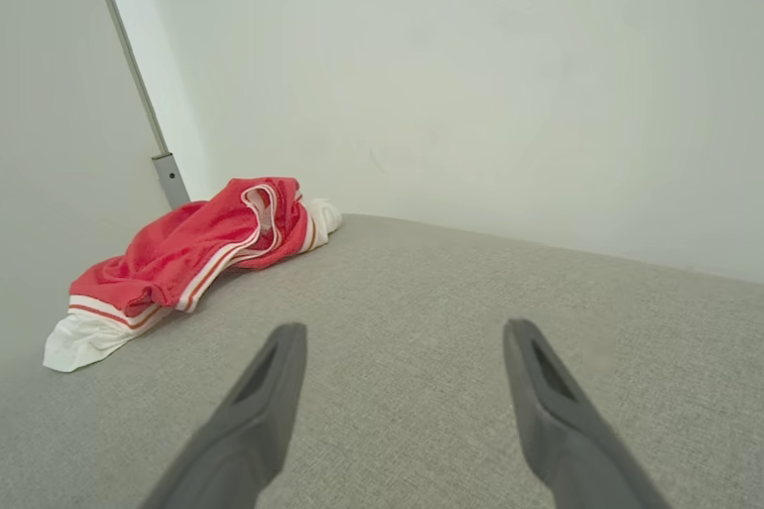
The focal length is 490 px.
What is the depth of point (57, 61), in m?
0.87
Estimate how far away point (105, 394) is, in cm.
34.1
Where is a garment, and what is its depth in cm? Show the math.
Location: (191, 258)
Endpoints: (54, 328), (305, 197)
Size in pixels = sqrt((305 - 54)**2 + (328 - 197)**2) = 283 px
Real size ~ 25.3 cm
Distance = focal length * real size / size in pixels = 490 * 25.3 / 283 = 43.8 cm
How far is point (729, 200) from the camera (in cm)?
47.4
